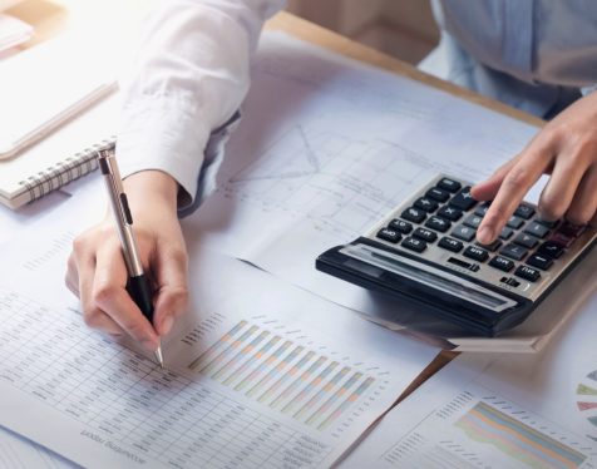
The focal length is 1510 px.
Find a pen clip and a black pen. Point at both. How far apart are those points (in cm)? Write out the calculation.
Pen clip: pixel (114, 183), depth: about 84.8 cm
Black pen: pixel (128, 238), depth: about 87.4 cm
Difference in the image plane: about 3.1 cm
Depth difference = 87.4 - 84.8 = 2.6 cm
Straight-line distance = sqrt(difference in the image plane^2 + depth difference^2) = sqrt(3.1^2 + 2.6^2) = 4.0 cm
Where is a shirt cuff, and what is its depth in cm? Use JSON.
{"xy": [163, 141], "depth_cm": 101.4}
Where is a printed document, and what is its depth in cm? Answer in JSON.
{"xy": [336, 158], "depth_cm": 105.4}
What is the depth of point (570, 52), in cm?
116.3
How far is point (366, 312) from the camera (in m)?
0.912
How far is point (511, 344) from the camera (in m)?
0.881
